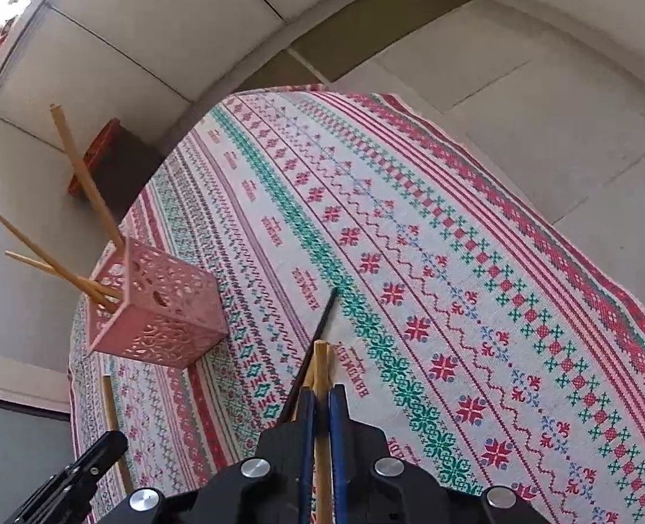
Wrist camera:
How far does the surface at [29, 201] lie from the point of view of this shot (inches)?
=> approx. 29.3 in
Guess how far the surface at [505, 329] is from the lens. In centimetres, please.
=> approx. 17.4 cm
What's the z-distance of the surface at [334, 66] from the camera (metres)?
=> approx. 0.851 m
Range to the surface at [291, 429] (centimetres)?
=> approx. 9.0 cm
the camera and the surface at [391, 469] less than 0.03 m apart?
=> no
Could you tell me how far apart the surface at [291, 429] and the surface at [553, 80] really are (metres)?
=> approx. 0.708 m
